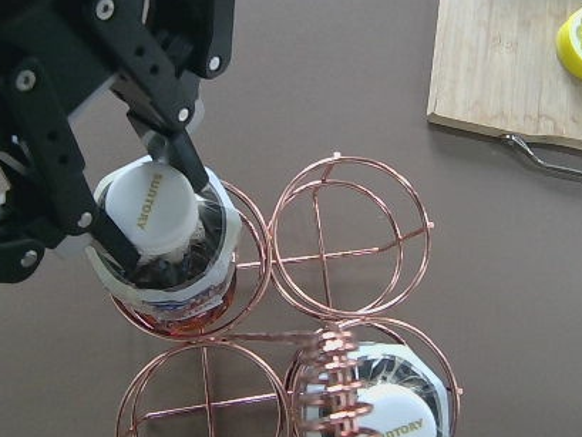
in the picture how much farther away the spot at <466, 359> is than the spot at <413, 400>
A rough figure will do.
6 inches
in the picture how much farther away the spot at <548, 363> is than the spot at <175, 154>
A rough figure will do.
9 inches
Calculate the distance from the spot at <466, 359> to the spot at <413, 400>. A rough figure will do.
7 inches
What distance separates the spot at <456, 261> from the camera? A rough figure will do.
19 inches
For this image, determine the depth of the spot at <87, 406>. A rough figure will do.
17 inches
